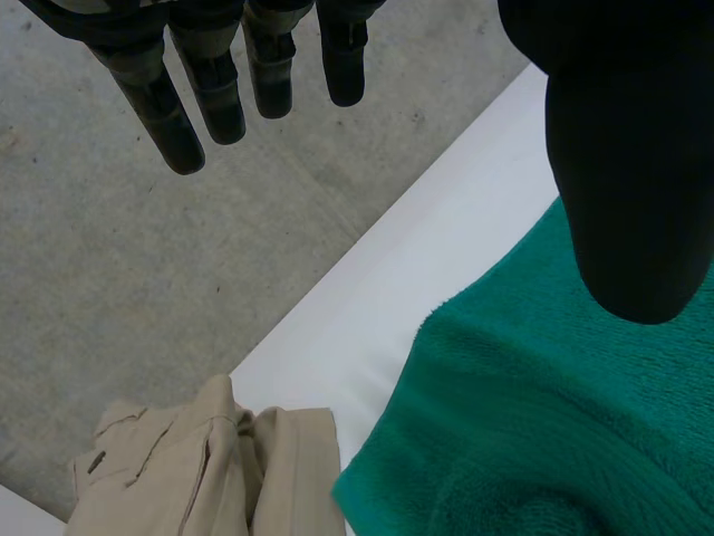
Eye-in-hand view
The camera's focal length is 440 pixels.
How far does the point at (21,292) lie from the point of view of this shot? (Unit: inches) Just the number. 21.6
Depth of the point at (472,137) minus depth of the point at (89,241)? (Unit: inches) Just the number. 4.6
Between the point at (172,61) and the beige garment at (212,474), how far is it? (Unit: inches) Just the number. 21.6
What's the camera depth reading for the point at (213,353)? (Unit: inches) Just the number. 25.2
depth from camera for the beige garment at (212,474)
(Unit: inches) Just the number. 9.5
how much further back is the point at (10,184) compared to the point at (116,470)
(Unit: inches) Just the number. 9.1
Estimate how far the point at (116,470) lies from the point at (89,241) in the physical scene. (Unit: inches) Just the number. 14.6
